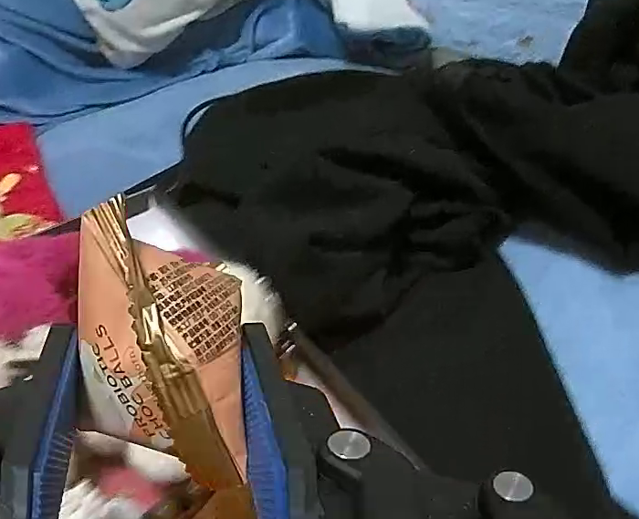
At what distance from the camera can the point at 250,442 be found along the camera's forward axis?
100 mm

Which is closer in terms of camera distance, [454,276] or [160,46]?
[454,276]

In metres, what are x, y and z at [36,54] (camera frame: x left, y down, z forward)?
(0.418, -0.312, 0.732)

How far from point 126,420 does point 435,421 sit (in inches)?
7.02

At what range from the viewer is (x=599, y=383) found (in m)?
0.264

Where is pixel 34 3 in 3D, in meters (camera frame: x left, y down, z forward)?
(0.426, -0.400, 0.722)

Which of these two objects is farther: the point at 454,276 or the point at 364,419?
the point at 454,276

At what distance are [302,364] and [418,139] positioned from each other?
166mm

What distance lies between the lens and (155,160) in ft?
1.793

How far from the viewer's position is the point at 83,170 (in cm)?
54.9

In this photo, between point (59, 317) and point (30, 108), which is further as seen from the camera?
point (30, 108)

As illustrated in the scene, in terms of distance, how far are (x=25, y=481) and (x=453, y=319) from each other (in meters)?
0.261

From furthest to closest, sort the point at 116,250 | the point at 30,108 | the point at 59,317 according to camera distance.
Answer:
the point at 30,108
the point at 59,317
the point at 116,250

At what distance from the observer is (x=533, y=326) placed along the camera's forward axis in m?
0.283

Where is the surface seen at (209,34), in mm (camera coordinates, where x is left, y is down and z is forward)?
(155, -338, 787)

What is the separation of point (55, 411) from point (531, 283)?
304 mm

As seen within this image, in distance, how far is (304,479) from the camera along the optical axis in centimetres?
7.9

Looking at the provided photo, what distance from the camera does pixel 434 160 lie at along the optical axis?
0.331m

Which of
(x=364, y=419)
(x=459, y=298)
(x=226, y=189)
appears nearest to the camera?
(x=364, y=419)

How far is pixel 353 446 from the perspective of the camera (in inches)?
3.34

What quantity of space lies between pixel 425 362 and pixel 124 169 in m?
0.386

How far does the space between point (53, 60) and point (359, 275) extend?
0.687 meters

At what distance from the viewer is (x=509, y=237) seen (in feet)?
1.210
